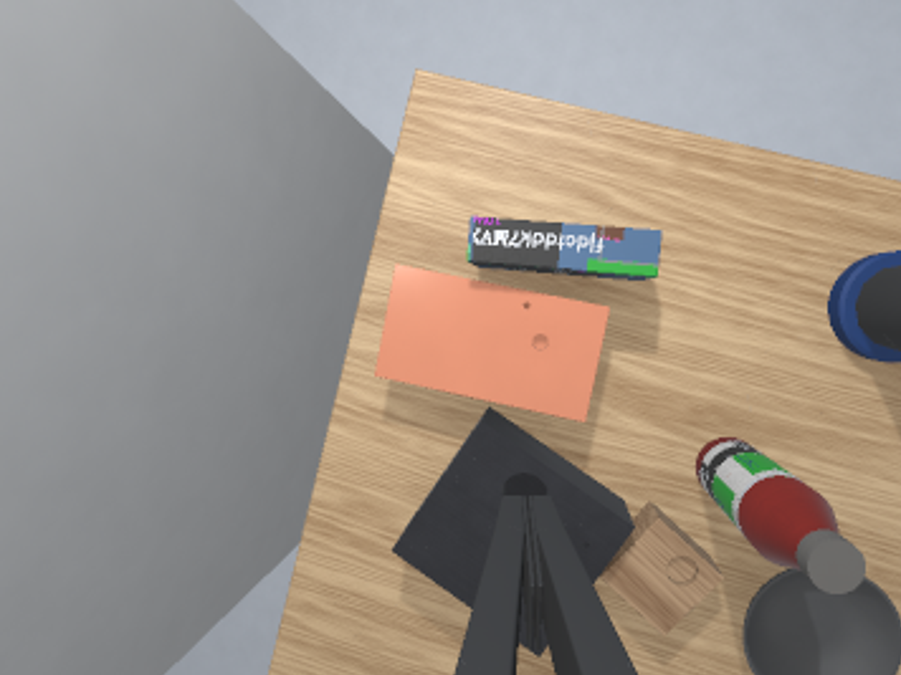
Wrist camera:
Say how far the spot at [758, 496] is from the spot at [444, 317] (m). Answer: ~0.256 m
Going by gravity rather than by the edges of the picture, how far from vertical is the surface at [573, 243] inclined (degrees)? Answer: ~90°
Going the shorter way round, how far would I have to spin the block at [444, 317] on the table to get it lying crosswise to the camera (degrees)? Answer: ~11°
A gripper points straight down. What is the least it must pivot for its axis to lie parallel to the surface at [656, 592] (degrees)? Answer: ~89°
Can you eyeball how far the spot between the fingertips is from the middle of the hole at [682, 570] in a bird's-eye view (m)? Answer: ~0.193 m
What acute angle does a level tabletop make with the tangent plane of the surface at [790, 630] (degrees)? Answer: ~0°
